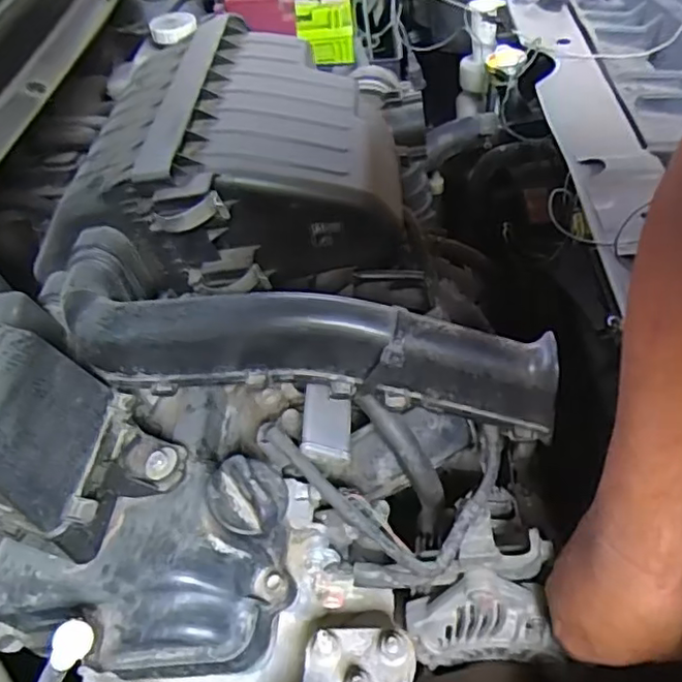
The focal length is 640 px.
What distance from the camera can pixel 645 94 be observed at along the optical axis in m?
0.65

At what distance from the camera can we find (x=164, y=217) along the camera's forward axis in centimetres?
40.1

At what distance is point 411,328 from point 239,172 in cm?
15.5

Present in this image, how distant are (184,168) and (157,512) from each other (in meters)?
0.21

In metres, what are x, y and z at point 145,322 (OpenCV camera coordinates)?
(-0.114, -0.011, 0.375)

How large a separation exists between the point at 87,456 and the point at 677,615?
326 millimetres

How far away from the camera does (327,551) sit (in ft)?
1.34

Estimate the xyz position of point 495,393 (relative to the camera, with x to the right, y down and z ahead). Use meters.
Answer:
(0.094, 0.032, 0.390)

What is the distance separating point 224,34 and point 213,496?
39.7 cm

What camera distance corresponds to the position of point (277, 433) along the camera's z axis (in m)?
0.43

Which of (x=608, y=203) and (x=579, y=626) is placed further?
(x=608, y=203)

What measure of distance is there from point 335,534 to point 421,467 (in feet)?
0.24

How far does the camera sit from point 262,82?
0.50 m

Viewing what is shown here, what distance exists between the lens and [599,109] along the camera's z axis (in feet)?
2.06

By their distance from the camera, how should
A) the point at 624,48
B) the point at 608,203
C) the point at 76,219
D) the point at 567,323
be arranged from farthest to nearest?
the point at 624,48
the point at 567,323
the point at 608,203
the point at 76,219

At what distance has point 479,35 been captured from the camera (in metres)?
0.79

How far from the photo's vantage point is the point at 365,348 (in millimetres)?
375

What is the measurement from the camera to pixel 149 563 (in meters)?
0.36

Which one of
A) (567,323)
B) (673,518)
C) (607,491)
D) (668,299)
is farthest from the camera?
(567,323)

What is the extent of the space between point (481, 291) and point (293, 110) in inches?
10.19

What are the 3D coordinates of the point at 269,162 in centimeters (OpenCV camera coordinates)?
(-4.7, -11.7, 42.3)

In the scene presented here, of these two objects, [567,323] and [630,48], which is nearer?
[567,323]

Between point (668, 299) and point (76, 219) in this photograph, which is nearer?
point (668, 299)
